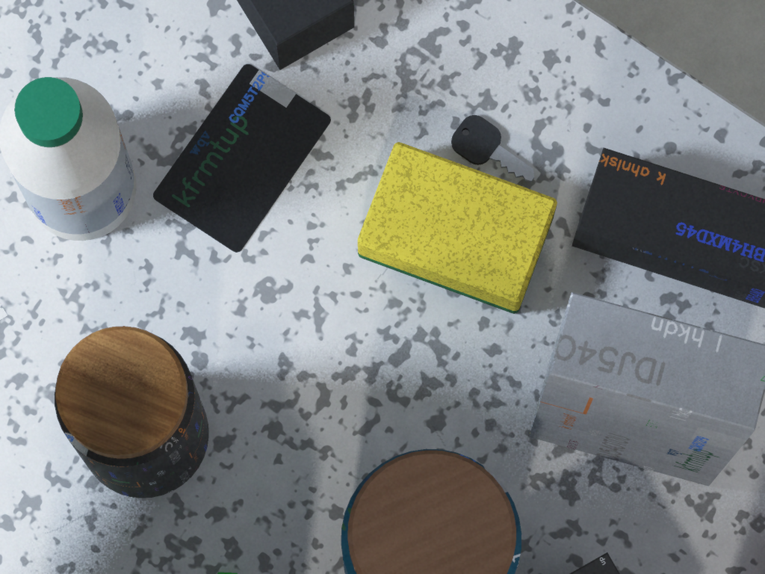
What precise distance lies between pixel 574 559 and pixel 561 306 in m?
0.128

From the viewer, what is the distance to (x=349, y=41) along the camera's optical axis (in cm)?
144.0

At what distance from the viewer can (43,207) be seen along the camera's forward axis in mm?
1357

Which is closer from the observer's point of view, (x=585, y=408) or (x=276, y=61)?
(x=585, y=408)

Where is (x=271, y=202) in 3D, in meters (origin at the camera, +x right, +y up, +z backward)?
(-0.056, 0.043, -1.422)

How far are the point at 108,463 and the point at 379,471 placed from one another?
0.415 feet

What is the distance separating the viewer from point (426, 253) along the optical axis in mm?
1384

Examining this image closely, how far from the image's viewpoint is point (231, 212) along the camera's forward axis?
142.1cm

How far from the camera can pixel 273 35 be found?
54.89 inches

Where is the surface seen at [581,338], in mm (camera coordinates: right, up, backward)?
(87, -23, -1226)

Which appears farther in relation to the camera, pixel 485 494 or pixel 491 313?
pixel 491 313

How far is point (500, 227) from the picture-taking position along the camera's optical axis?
4.549 feet

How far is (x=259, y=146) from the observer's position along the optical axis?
1.428 m

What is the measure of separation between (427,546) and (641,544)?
17.8 cm

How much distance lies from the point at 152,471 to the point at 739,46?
3.750 feet

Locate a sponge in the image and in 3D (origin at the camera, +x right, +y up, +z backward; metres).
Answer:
(456, 227), at (0.036, 0.029, -1.387)

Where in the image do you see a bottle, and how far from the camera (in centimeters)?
(68, 158), 130.1 centimeters

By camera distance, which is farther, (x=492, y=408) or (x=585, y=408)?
(x=492, y=408)

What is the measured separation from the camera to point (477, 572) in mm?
1243
